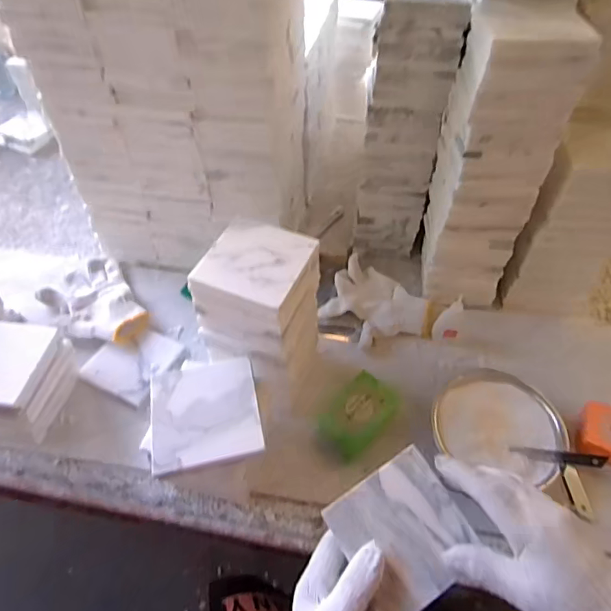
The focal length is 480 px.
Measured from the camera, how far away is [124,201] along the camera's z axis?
0.71m

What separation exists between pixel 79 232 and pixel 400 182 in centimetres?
58.5

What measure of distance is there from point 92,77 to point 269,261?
322mm

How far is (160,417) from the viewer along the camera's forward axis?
473mm

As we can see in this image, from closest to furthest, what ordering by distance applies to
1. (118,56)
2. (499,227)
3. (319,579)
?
1. (319,579)
2. (118,56)
3. (499,227)

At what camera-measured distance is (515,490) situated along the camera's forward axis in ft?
1.31

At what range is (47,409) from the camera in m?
0.61

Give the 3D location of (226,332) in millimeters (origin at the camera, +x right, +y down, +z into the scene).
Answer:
(-83, 27, 515)

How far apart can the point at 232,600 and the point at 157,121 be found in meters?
0.61

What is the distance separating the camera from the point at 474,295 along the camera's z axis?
0.70m

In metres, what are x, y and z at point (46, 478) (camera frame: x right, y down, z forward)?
(-0.304, 0.201, 0.599)

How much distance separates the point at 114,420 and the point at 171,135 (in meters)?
0.37

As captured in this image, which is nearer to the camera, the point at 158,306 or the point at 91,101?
the point at 91,101

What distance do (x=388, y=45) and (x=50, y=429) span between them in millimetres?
625

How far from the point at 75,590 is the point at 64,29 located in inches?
51.34

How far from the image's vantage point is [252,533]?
560 millimetres

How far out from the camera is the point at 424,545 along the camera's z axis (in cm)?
41.9

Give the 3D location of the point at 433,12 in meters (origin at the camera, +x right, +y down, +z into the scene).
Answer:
(0.146, -0.336, 0.515)

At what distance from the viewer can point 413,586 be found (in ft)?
1.35

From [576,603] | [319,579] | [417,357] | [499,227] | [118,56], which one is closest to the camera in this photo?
[576,603]

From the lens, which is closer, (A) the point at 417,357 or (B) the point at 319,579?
(B) the point at 319,579

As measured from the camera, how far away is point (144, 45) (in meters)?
0.51

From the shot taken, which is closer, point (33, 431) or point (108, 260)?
point (33, 431)
